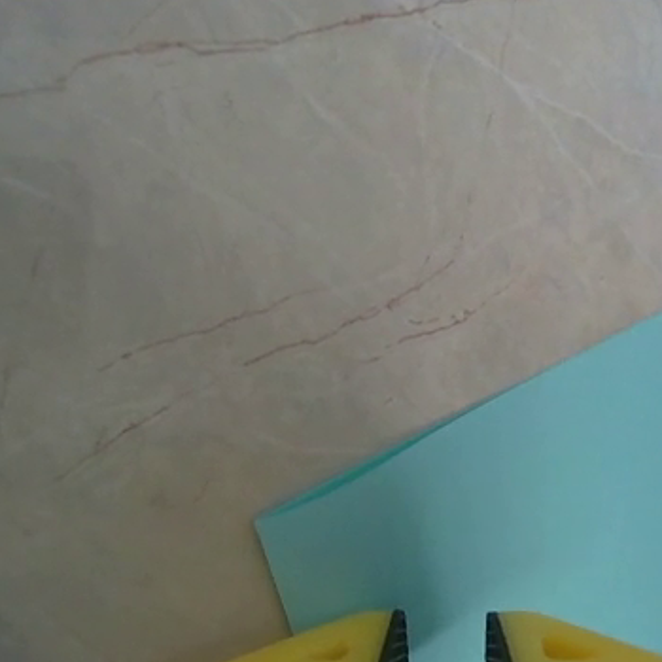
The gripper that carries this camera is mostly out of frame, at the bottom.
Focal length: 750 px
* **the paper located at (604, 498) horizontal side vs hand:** right
